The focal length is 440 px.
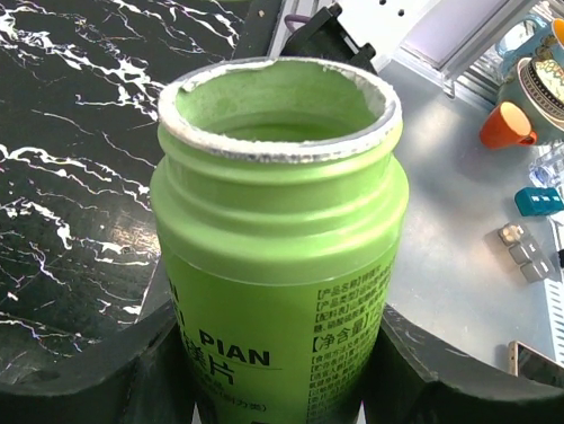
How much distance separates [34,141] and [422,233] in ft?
1.411

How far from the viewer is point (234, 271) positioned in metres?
0.073

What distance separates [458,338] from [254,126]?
0.470 meters

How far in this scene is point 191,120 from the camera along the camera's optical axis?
87mm

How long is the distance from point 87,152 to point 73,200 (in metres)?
0.050

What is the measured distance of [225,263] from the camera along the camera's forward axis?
0.237 ft

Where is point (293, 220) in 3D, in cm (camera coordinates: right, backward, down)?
(0.2, -7.0, 0.1)

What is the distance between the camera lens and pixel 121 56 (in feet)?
1.533

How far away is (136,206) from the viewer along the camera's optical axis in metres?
0.395

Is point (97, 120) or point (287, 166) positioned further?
point (97, 120)

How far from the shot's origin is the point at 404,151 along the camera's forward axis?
60.4 centimetres

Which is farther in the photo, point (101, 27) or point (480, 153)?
point (480, 153)

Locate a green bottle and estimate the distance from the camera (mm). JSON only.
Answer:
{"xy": [280, 223], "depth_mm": 70}

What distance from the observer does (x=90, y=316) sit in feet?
1.100

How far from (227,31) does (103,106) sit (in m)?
0.209

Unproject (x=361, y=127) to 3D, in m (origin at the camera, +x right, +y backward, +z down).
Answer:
(0.017, -0.092, -0.017)

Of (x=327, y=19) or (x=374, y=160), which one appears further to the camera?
(x=327, y=19)

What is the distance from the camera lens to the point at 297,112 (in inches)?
3.92
